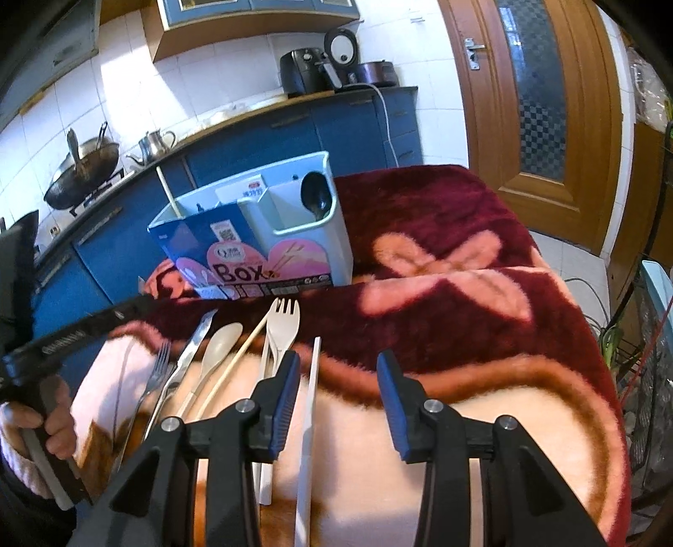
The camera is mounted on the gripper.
In this image, is the metal knife at pixel 193,348 over 50 centimeters away from the camera? -> No
Depth comparison between the blanket at pixel 462,219 and the point at 169,360: which is farther? Answer in a sentence. -> Checking the blanket at pixel 462,219 against the point at 169,360, the farther from the camera turns out to be the blanket at pixel 462,219.
the camera and the chopstick at pixel 233,362 more than 8 centimeters apart? -> Yes
which of the plastic fork at pixel 282,326 and the white flat stick at pixel 311,404 does the camera see from farther away
Answer in a sentence. -> Of the plastic fork at pixel 282,326 and the white flat stick at pixel 311,404, the more remote from the camera is the plastic fork.
Which one's further back, the beige spoon at pixel 220,343 or the point at 454,107? Answer in a sentence. -> Out of the beige spoon at pixel 220,343 and the point at 454,107, the one further from the camera is the point at 454,107.
hey which is further back, the box at pixel 269,235 or the point at 446,186
Answer in a sentence. -> Of the box at pixel 269,235 and the point at 446,186, the more remote from the camera is the point at 446,186.
Using depth, how far is the white flat stick at pixel 311,404 from the chopstick at pixel 233,362? Answer in a sentence. -> A string stretched from the white flat stick at pixel 311,404 to the chopstick at pixel 233,362 would measure 7.9 centimeters.
